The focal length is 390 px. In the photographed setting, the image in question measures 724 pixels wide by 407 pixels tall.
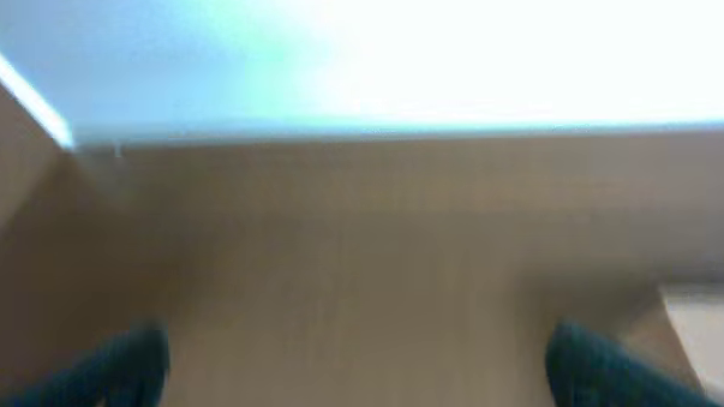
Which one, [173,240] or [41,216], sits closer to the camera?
[173,240]

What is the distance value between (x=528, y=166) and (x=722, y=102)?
10.86 inches

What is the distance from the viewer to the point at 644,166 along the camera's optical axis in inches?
17.81

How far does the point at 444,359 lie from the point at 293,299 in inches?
6.38

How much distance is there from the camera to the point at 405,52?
0.486m

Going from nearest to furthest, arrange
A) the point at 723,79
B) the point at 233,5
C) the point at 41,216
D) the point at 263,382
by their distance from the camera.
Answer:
the point at 263,382 → the point at 233,5 → the point at 723,79 → the point at 41,216

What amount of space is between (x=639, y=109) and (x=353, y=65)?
0.380 m

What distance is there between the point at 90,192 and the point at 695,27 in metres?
0.791

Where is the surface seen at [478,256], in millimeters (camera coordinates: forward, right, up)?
(411, 123, -56)

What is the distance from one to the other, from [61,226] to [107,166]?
0.107 metres

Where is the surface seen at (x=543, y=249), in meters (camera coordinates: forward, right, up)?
(0.406, 0.190, -0.048)

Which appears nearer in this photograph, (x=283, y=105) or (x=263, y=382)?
(x=263, y=382)

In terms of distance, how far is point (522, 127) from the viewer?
514 millimetres

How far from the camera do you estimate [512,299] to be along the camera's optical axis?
1.244 ft

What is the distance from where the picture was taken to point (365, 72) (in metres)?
0.514

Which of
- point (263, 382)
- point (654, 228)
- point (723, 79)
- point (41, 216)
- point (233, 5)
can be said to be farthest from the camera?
point (41, 216)

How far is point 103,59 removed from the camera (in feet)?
1.688

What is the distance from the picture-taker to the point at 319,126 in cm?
56.5

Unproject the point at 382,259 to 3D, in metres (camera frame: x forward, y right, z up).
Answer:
(0.423, 0.022, -0.061)

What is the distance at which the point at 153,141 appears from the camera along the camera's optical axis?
596 mm

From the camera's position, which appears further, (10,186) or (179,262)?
(10,186)

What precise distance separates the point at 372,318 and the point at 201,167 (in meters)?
0.330

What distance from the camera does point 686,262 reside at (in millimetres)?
379
